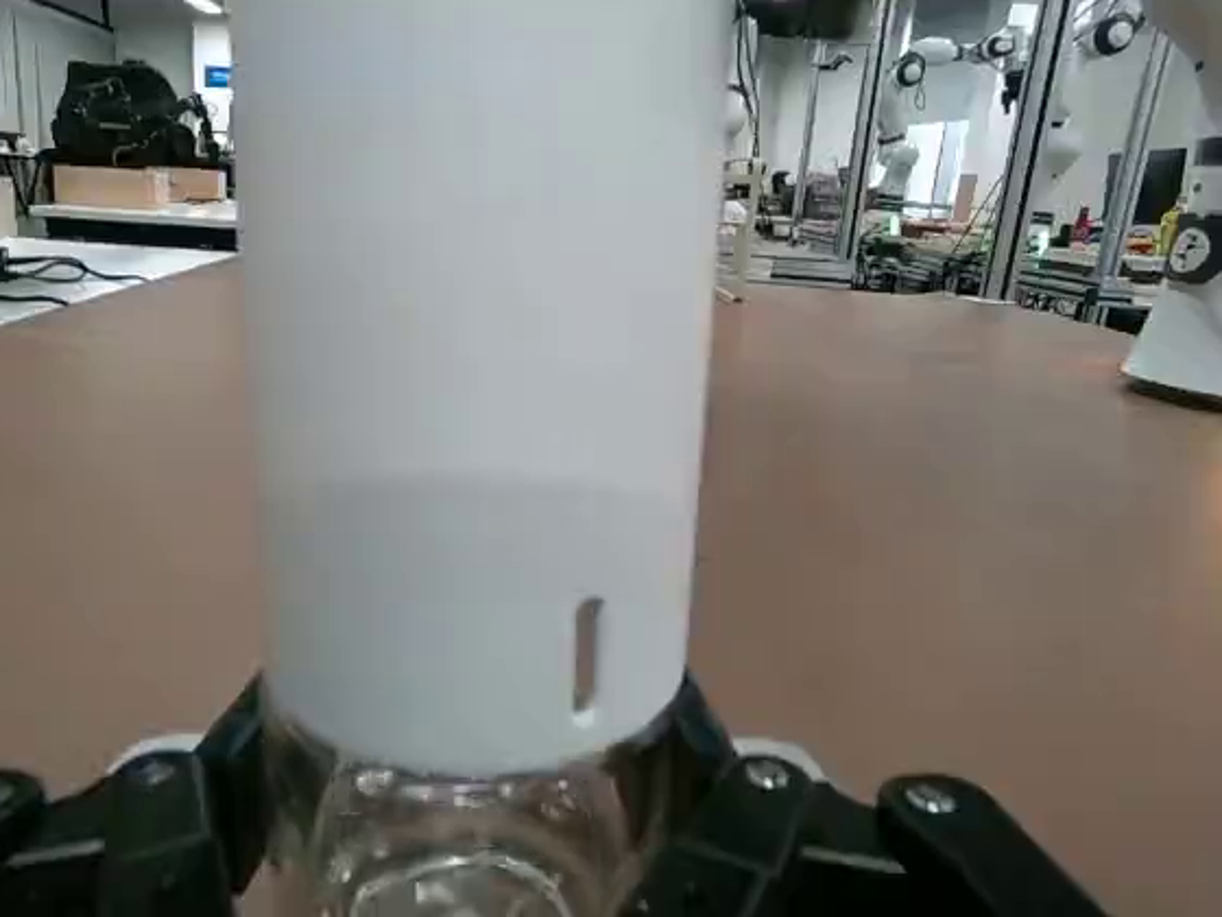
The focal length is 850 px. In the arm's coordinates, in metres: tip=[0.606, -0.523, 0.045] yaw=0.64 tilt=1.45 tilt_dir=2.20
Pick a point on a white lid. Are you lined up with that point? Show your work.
White lid: at (483, 352)
Spot straight below the gripper: (472, 899)
Offset right in the picture ~ 0.000 m
Offset up in the picture ~ -0.056 m (as if seen from straight overhead; perspective puts the point's pixel above the landing spot)
Picture right, in the arm's axes = (cos(yaw), sin(yaw)) = (cos(0.64), sin(0.64)) = (0.802, 0.597)
Picture up, in the arm's axes = (-sin(yaw), cos(yaw)) = (-0.597, 0.802)
Move = offset right * picture right + offset up * picture up = 0.000 * (0.802, 0.597) + (-0.056) * (-0.597, 0.802) = (0.033, -0.045) m
Target = tip + move = (0.606, -0.523) + (0.033, -0.045) = (0.639, -0.568) m
Distance to move = sqrt(0.033**2 + (-0.045)**2) = 0.056 m
Lined up (within 0.02 m)? 0.056 >= 0.02, so no
